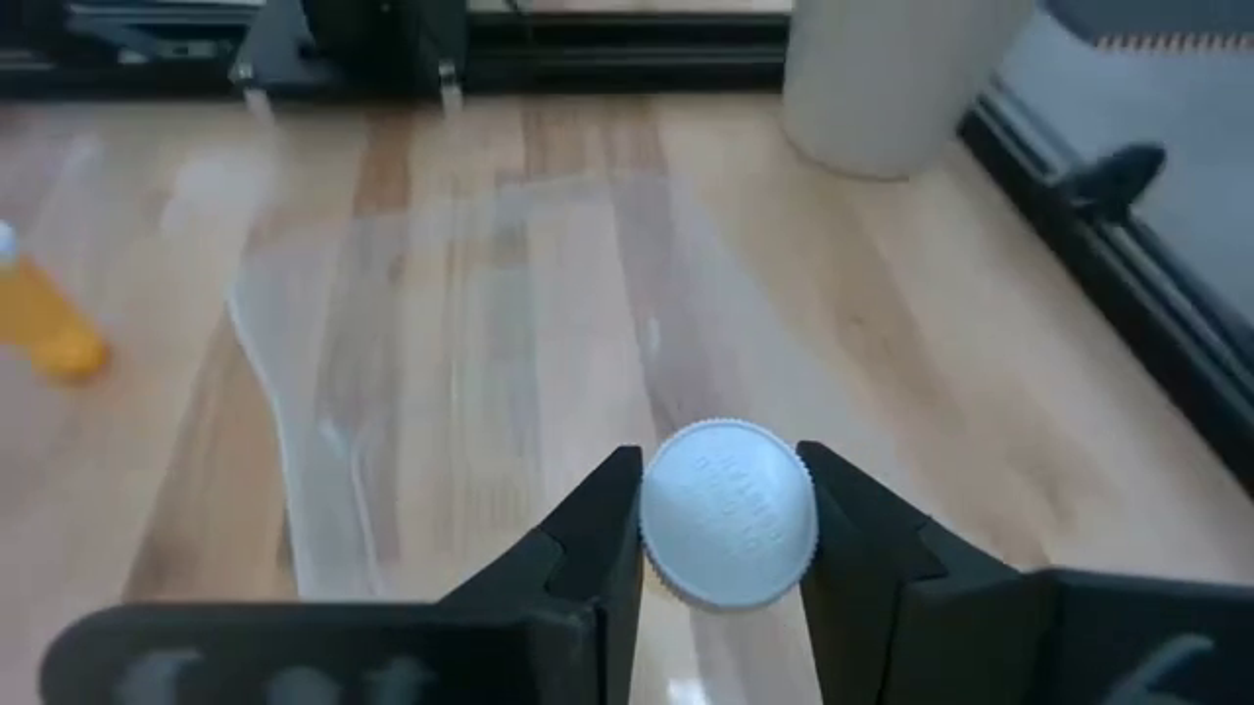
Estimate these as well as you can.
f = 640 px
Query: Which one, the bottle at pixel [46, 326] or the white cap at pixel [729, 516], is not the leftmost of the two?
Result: The white cap.
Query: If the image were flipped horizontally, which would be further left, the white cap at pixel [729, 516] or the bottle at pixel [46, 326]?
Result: The white cap.
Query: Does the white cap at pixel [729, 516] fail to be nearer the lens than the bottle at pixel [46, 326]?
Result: No.
